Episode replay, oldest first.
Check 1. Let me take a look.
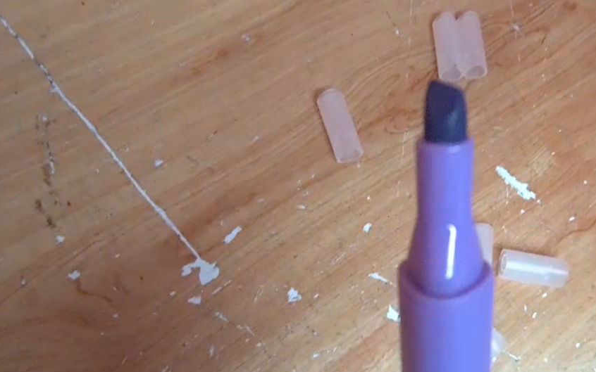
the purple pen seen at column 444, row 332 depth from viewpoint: 6.5 centimeters
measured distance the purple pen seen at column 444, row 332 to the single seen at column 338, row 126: 21.6 centimeters
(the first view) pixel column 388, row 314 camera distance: 24.2 centimeters
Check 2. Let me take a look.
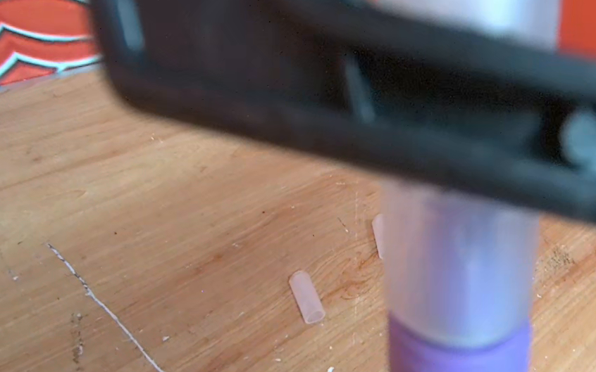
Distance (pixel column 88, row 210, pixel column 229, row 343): 16.3 centimeters
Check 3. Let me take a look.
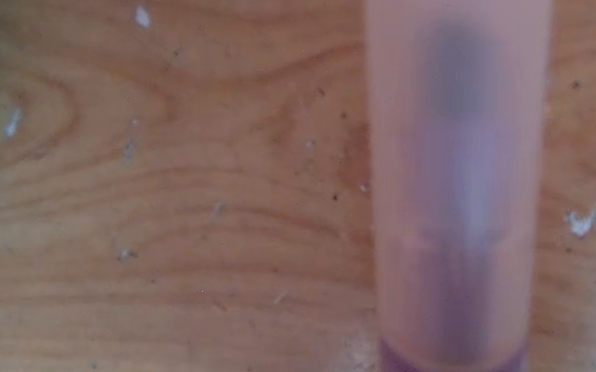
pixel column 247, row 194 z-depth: 9.2 centimeters
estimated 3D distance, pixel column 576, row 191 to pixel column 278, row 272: 5.5 centimeters
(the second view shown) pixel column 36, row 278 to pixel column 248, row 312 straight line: 14.4 centimeters
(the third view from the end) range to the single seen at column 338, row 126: 27.4 centimeters
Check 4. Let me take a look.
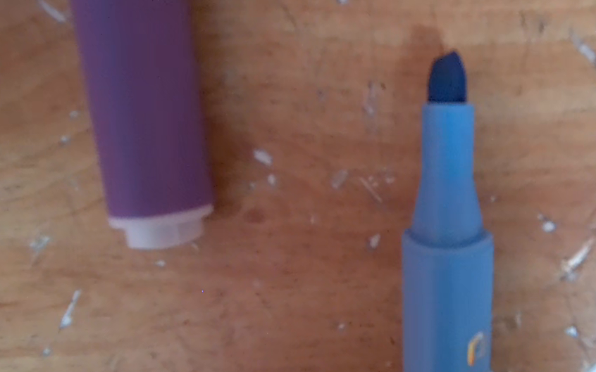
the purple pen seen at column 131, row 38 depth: 8.3 centimeters
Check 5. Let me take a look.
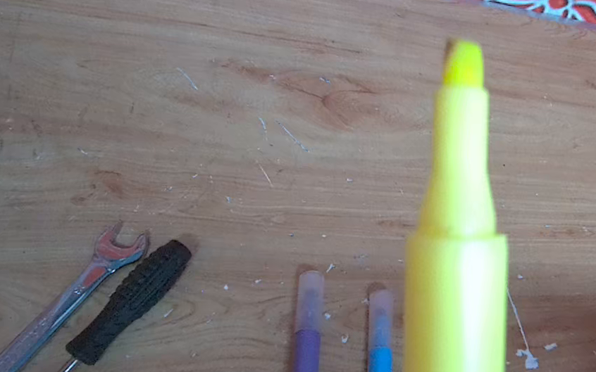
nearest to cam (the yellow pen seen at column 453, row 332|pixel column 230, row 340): The yellow pen seen at column 453, row 332
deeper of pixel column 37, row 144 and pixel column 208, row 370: Pixel column 37, row 144
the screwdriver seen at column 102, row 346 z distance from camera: 28.8 centimeters
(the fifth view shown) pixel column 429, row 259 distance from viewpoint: 6.2 centimeters
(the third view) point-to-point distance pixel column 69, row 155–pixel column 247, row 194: 3.4 centimeters
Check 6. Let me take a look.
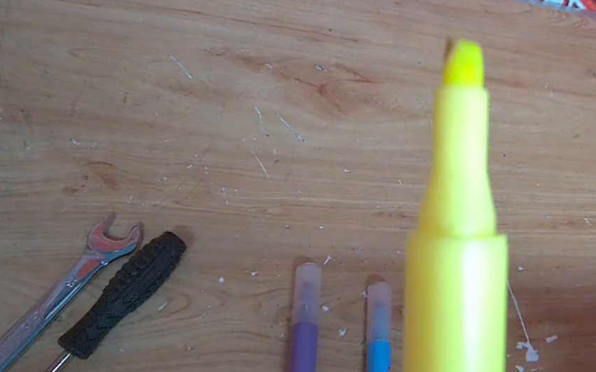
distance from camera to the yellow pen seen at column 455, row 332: 6.0 centimeters
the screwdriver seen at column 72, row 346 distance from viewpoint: 27.6 centimeters
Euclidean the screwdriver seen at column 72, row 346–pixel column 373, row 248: 17.1 centimeters
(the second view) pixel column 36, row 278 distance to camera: 39.1 centimeters
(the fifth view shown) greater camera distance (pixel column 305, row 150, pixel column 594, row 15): Pixel column 594, row 15
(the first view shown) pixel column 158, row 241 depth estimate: 26.6 centimeters
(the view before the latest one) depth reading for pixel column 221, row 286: 31.5 centimeters
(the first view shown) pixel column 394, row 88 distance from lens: 28.6 centimeters
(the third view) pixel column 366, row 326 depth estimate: 8.8 centimeters
